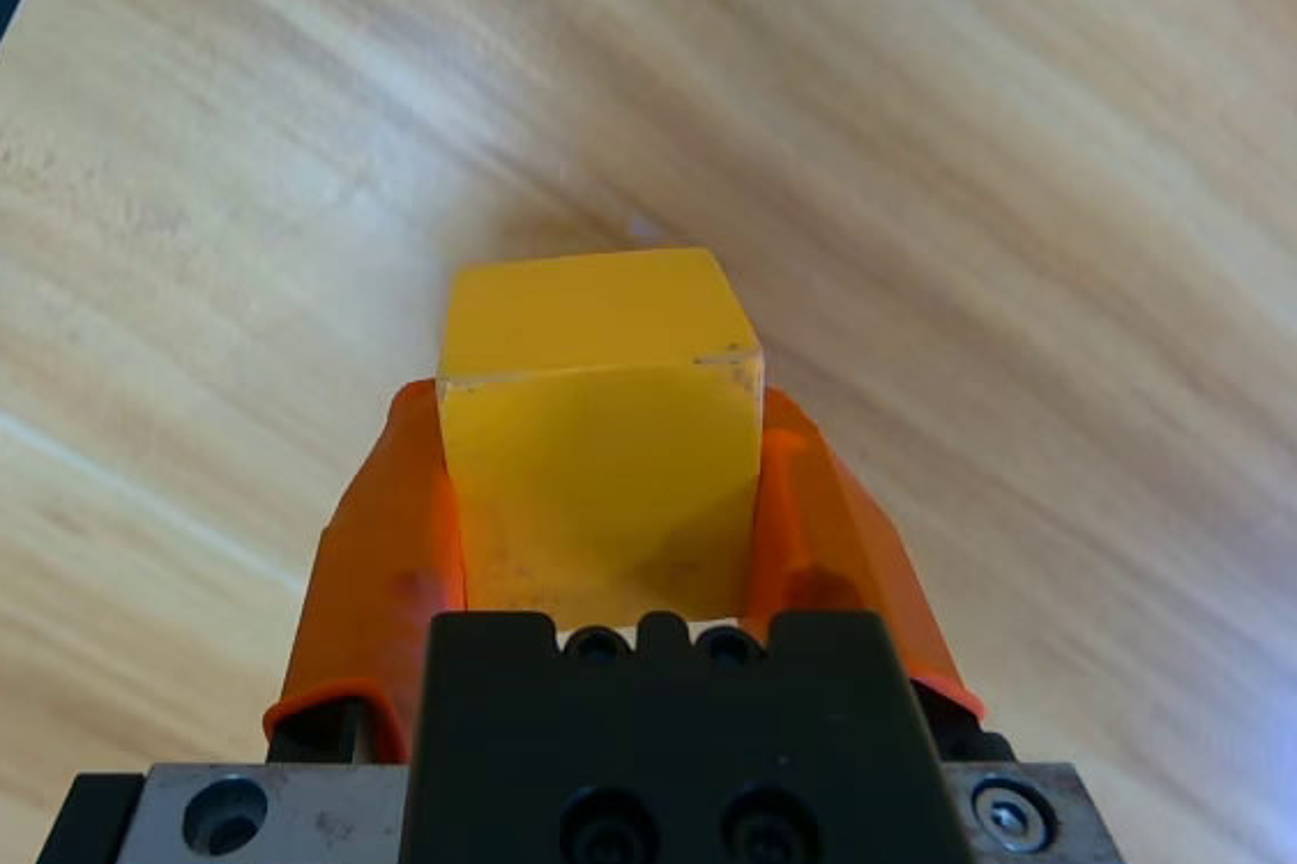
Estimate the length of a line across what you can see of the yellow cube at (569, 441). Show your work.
True size ~ 4.0 cm
Opposite edges: (445, 451), (760, 428)
Apparent size = sqrt((760 - 445)**2 + (451 - 428)**2) = 316 px
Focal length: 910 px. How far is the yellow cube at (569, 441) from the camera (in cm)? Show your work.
Depth = focal length * true size / apparent size = 910 * 4.0 / 316 = 11.5 cm
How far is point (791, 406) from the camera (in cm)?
13.2
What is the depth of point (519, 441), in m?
0.114
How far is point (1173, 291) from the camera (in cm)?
16.6
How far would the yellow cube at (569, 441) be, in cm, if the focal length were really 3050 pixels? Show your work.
Depth = focal length * true size / apparent size = 3050 * 4.0 / 316 = 38.6 cm
